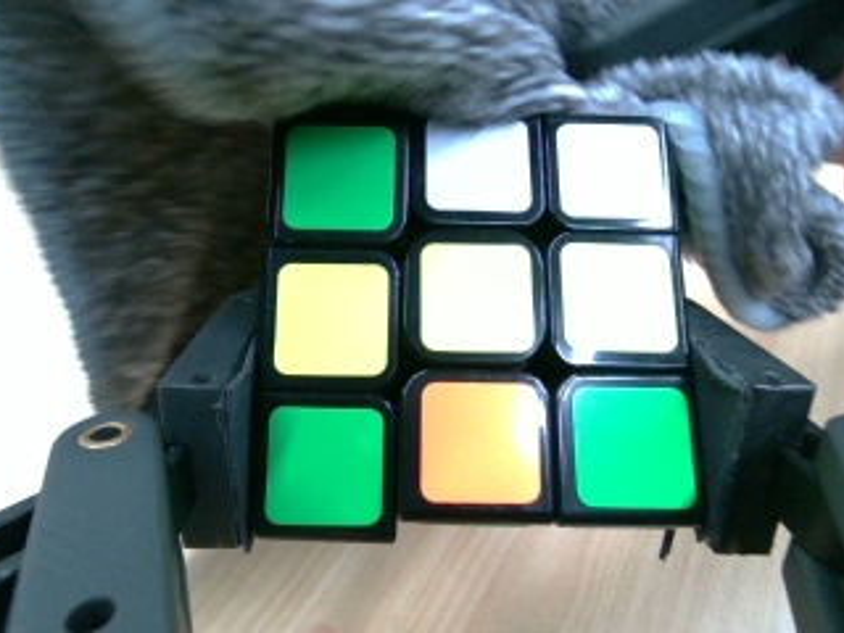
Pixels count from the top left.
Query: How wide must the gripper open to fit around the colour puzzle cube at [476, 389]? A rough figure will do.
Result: roughly 6 centimetres
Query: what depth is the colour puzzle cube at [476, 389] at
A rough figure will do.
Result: Depth: 8 centimetres.
